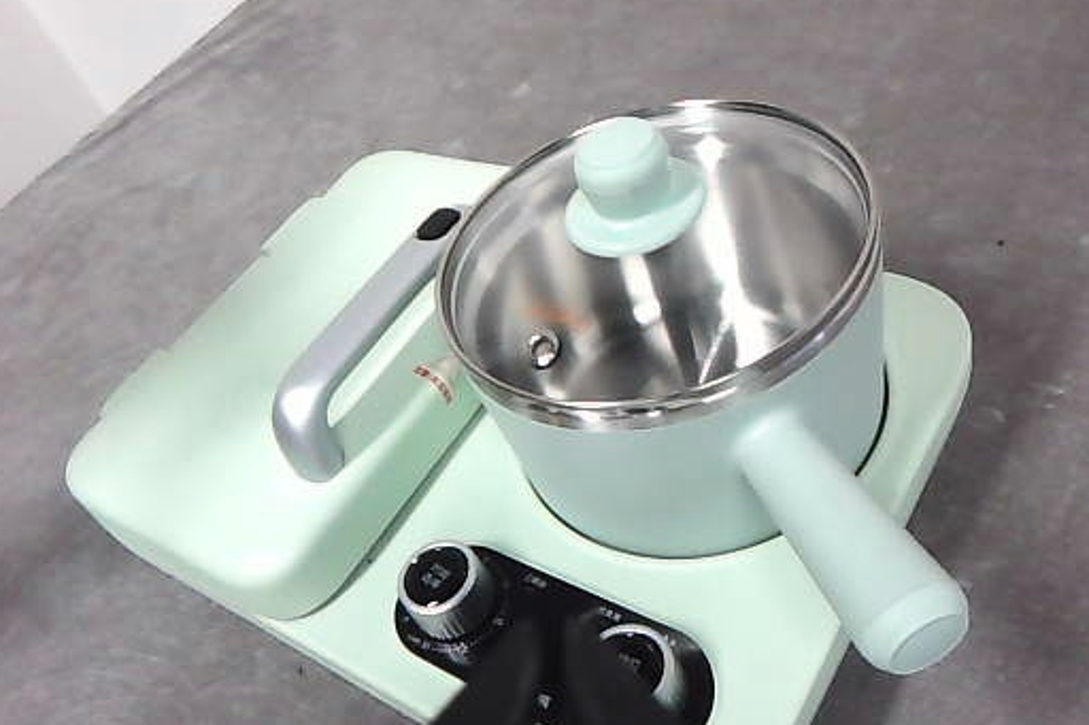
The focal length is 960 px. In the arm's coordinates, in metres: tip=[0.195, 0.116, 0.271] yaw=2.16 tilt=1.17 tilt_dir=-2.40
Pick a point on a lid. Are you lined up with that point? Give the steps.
Lid: pixel (660, 260)
Spot straight below the gripper: below the image
Error right in the image ≈ 0.008 m
Error up in the image ≈ 0.198 m
Image right, in the arm's axes = (cos(yaw), sin(yaw)) = (cos(2.16), sin(2.16)) = (-0.556, 0.831)
Image up, in the arm's axes = (-sin(yaw), cos(yaw)) = (-0.831, -0.556)
Move = error right * image right + error up * image up = 0.008 * (-0.556, 0.831) + 0.198 * (-0.831, -0.556) = (-0.169, -0.103) m
New position = tip + move = (0.195, 0.116) + (-0.169, -0.103) = (0.026, 0.013) m
Distance to move = sqrt((-0.169)^2 + (-0.103)^2) = 0.198 m
Lined up (within 0.02 m)? 0.198 >= 0.02, so no
